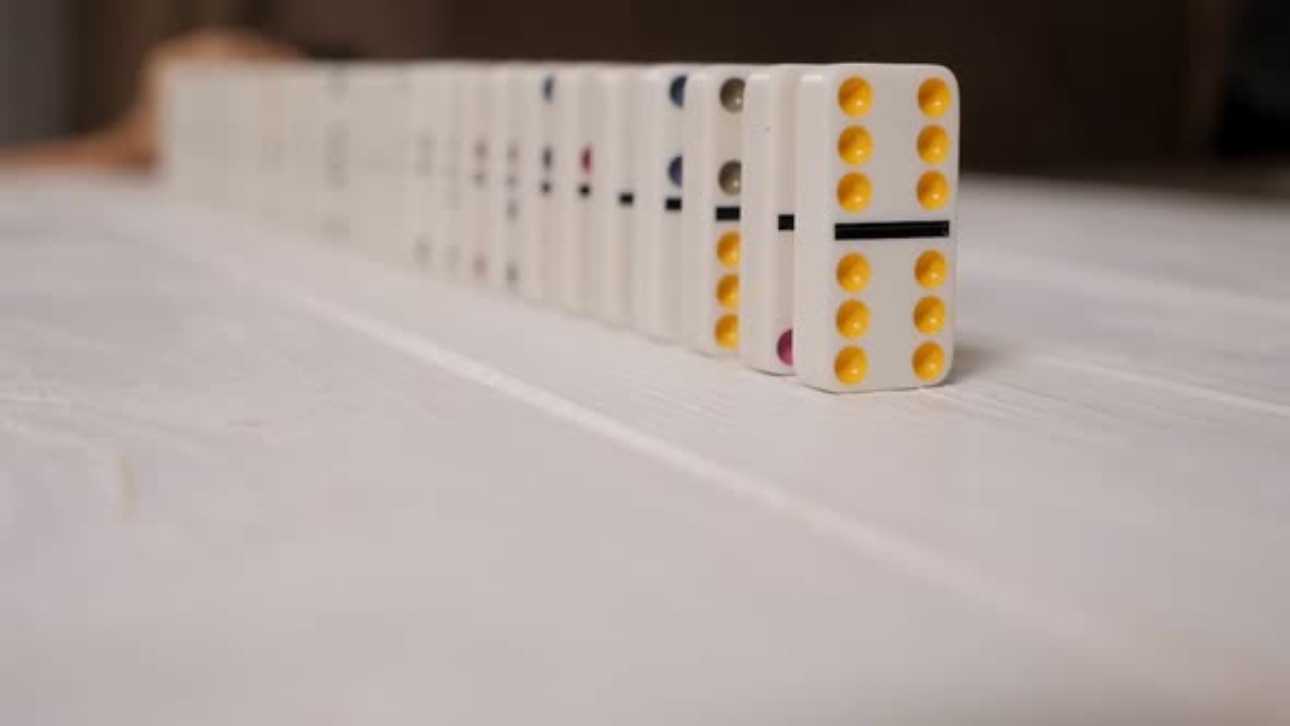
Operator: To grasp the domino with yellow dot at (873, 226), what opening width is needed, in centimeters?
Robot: 2.6 cm, roughly.
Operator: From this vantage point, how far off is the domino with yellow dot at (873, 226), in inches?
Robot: Approximately 15.5 in.
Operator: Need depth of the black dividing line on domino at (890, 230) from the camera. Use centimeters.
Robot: Estimated at 39.6 cm.
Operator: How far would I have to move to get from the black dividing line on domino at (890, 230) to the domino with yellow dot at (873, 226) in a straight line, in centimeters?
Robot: About 0.3 cm apart.
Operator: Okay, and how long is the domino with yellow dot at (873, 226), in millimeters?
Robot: Roughly 53 mm at its longest.
